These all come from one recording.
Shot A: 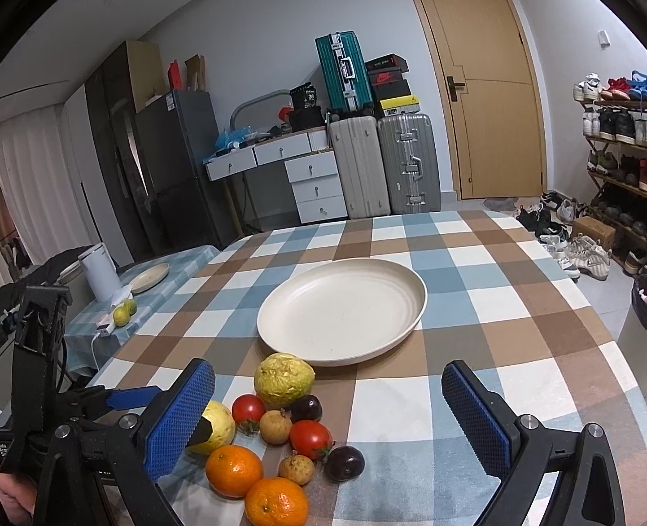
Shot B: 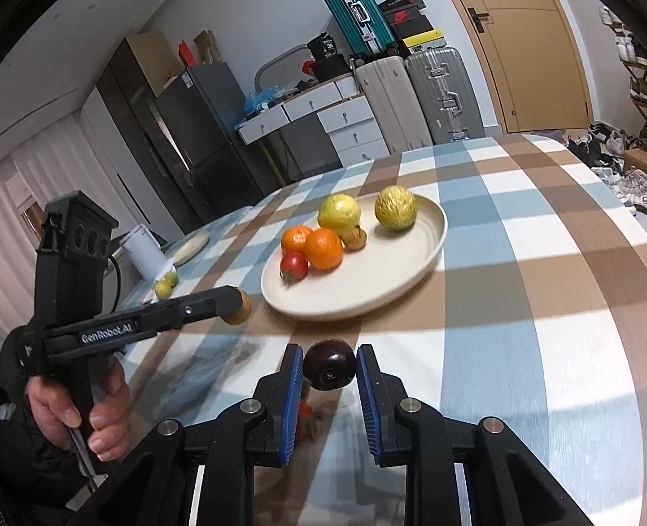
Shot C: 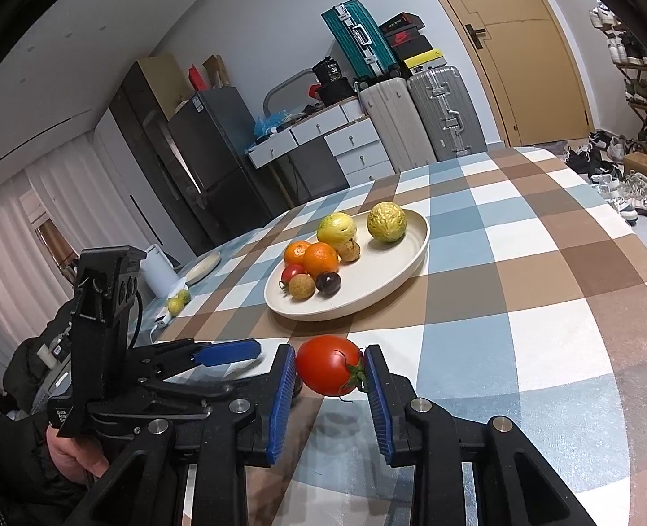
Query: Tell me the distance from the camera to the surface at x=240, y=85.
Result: 2.467 metres
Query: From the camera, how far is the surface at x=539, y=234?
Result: 0.217 metres
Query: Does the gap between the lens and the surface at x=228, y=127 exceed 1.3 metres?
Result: yes
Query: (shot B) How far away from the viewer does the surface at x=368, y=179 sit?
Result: 0.510 metres
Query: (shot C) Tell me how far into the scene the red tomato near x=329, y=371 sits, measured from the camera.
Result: 0.112 metres
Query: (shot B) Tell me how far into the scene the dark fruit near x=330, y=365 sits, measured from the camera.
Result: 0.120 metres
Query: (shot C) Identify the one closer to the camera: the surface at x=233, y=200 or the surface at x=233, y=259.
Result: the surface at x=233, y=259
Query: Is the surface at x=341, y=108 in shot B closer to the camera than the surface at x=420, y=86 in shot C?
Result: no
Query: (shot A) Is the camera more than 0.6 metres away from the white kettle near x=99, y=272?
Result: yes
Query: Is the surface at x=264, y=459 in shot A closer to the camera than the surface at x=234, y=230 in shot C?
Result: yes
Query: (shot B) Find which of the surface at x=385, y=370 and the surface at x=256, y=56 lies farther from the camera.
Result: the surface at x=256, y=56
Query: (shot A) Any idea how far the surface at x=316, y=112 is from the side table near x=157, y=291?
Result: 1.707 metres
